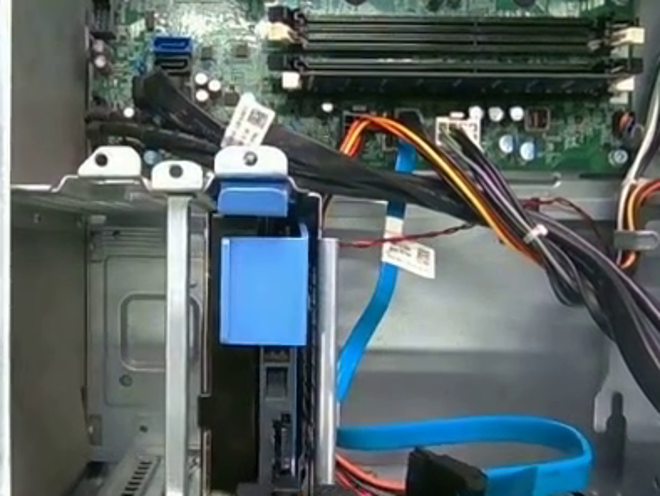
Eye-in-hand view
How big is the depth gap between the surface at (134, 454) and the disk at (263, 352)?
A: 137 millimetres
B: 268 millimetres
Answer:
A: 137 millimetres
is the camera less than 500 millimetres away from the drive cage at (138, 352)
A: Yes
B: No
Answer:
A: Yes
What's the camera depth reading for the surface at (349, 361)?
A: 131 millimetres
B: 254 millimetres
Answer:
B: 254 millimetres
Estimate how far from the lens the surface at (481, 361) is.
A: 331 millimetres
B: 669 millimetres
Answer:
A: 331 millimetres
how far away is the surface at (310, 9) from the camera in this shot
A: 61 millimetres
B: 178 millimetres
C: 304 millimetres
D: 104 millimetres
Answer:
C: 304 millimetres
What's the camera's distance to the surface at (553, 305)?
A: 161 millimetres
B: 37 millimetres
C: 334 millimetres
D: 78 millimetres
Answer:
C: 334 millimetres
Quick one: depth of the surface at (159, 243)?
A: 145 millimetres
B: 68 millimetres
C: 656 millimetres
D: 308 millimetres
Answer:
D: 308 millimetres
